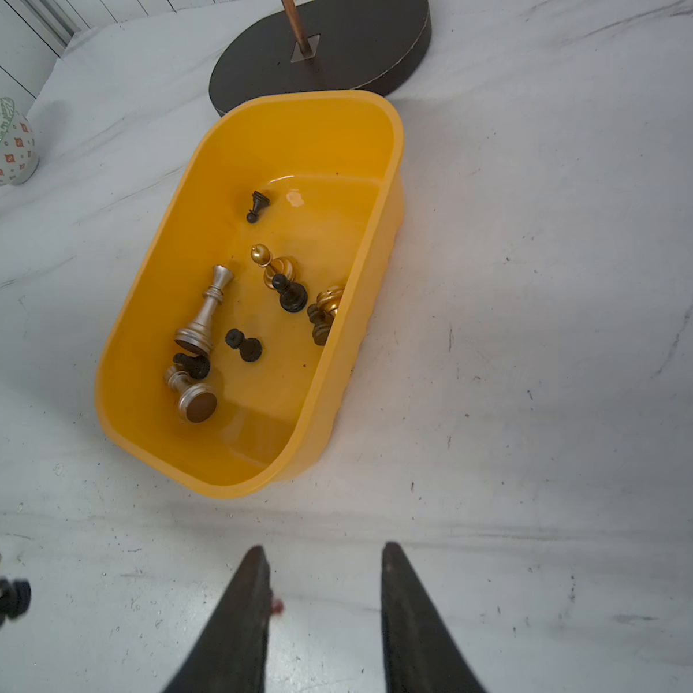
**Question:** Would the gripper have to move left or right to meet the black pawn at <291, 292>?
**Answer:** left

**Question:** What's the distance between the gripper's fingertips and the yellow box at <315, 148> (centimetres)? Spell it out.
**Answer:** twenty-eight centimetres

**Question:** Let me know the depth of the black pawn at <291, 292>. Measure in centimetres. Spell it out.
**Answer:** twenty-eight centimetres

